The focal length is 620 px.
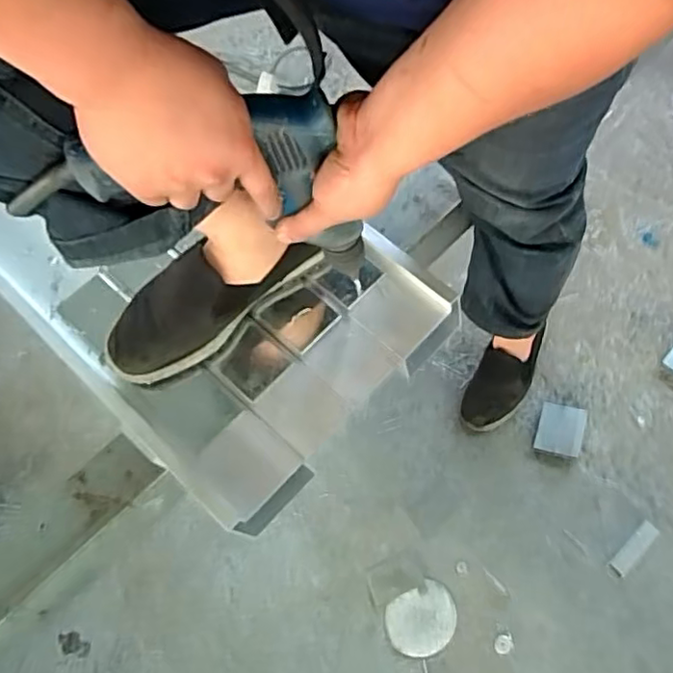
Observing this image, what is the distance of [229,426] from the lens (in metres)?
0.660

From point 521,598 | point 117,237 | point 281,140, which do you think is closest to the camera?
point 281,140

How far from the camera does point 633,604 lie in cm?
95.1

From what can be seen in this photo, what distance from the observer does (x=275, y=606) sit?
3.539ft

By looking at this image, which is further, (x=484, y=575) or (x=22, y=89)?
(x=484, y=575)

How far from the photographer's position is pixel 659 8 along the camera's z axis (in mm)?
273

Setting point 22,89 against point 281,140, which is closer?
point 22,89

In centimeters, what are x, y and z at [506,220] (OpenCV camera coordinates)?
(20.5, -13.6, 69.7)

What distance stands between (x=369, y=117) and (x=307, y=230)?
108mm

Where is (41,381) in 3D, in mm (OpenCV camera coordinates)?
(-561, 92, 1376)

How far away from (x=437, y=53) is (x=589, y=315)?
0.934m

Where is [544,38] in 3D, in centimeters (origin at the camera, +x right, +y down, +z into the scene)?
(10.8, -15.2, 30.2)

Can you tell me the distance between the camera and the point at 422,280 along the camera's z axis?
67.2 centimetres

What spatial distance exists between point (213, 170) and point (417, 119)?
0.446 ft

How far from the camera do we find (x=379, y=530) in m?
1.095

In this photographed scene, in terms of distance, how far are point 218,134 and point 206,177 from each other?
0.095ft

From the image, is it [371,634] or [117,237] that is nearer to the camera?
[117,237]

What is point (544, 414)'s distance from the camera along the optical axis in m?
1.103

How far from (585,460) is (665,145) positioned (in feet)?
2.411

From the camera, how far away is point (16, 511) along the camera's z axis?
127.4cm

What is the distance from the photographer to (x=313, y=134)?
0.460m

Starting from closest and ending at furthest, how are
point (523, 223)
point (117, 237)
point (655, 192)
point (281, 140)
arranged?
point (281, 140) < point (117, 237) < point (523, 223) < point (655, 192)

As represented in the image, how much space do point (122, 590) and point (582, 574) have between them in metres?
0.785
